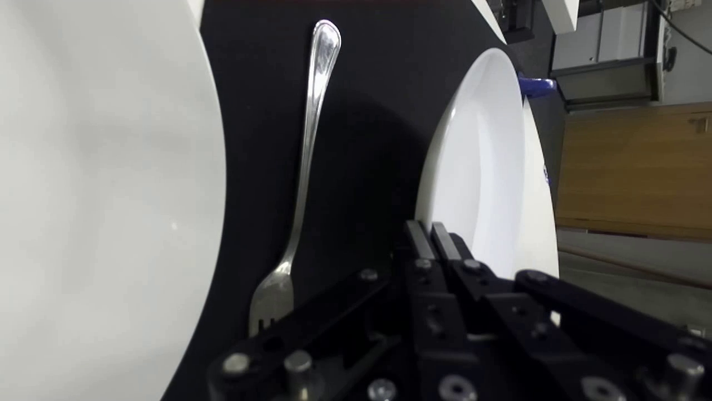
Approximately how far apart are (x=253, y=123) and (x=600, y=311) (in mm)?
142

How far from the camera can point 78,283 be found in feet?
0.36

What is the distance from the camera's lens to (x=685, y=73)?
2972 millimetres

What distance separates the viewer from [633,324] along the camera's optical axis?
0.10 m

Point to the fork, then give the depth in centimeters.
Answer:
(312,116), 18.9 centimeters

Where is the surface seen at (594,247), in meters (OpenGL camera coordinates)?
(2.079, -0.401, -3.244)

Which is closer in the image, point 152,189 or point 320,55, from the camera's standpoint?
point 152,189

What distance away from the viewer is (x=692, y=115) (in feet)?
9.64

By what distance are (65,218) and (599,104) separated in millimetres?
3996

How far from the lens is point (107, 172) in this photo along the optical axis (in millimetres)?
113

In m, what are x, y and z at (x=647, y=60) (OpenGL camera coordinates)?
(2.047, 0.957, -2.627)

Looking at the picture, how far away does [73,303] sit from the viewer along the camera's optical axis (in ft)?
0.36

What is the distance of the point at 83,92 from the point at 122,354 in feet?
0.25

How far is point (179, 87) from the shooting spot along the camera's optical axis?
12.2 centimetres

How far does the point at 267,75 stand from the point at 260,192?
5.2cm

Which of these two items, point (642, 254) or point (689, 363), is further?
point (642, 254)

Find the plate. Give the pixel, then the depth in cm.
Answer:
[479, 156], 27.3 cm

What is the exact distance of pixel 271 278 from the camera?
17.5 centimetres

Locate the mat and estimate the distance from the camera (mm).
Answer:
(261, 101), 169 mm

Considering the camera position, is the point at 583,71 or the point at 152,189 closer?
the point at 152,189
